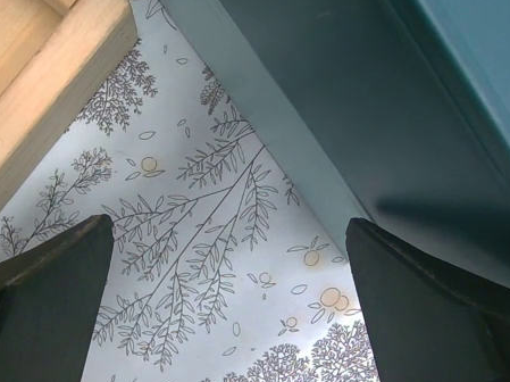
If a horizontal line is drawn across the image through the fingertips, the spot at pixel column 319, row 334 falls below it.
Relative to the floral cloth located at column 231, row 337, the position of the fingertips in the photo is higher.
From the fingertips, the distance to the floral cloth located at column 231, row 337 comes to 10.4 cm.
